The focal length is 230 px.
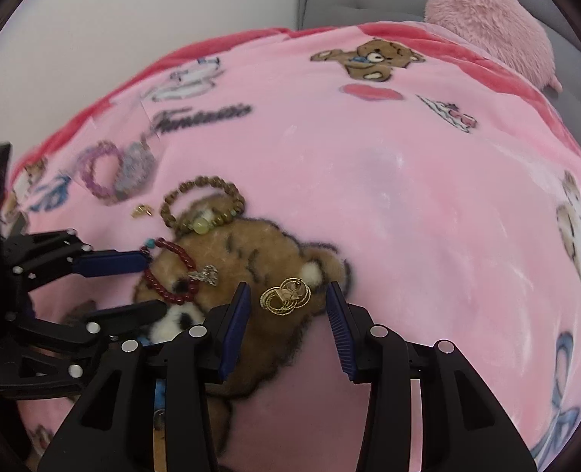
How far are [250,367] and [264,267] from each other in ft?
0.196

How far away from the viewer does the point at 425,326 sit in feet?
0.338

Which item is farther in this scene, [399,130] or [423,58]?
[423,58]

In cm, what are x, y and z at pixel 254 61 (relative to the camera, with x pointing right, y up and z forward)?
(-7.2, 35.0, 36.9)

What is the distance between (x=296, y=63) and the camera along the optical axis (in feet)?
1.131

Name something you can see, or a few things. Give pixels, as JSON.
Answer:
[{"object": "red bracelet", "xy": [171, 272]}]

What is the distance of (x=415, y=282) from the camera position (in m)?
0.120

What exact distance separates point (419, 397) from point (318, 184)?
15.3cm

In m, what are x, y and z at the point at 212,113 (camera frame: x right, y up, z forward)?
(-0.096, 0.152, 0.251)

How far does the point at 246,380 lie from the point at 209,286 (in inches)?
2.34

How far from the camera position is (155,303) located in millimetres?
117

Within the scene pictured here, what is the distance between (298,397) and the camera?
9.2cm

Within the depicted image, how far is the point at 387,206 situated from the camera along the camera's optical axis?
15.2cm

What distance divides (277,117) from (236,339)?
0.714ft

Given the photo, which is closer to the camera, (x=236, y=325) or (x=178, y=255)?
(x=236, y=325)

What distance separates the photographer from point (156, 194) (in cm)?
19.0

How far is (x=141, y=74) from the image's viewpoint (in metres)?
0.448

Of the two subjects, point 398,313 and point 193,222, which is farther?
point 193,222
